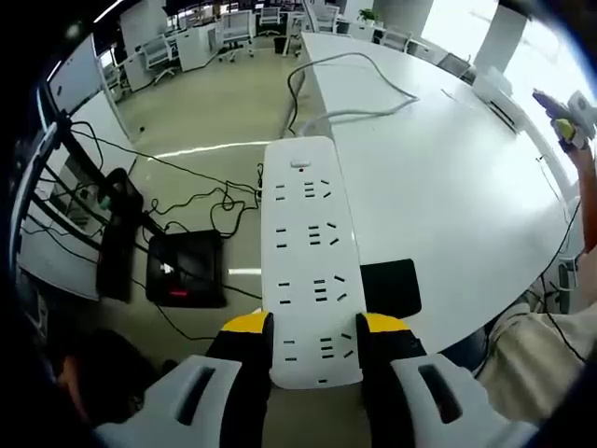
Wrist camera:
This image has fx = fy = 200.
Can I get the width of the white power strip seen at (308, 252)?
roughly 7.1 centimeters
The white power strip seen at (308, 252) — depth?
roughly 14.2 centimeters
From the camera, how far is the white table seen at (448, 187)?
roughly 21.6 centimeters
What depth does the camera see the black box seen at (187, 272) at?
roughly 74.3 centimeters
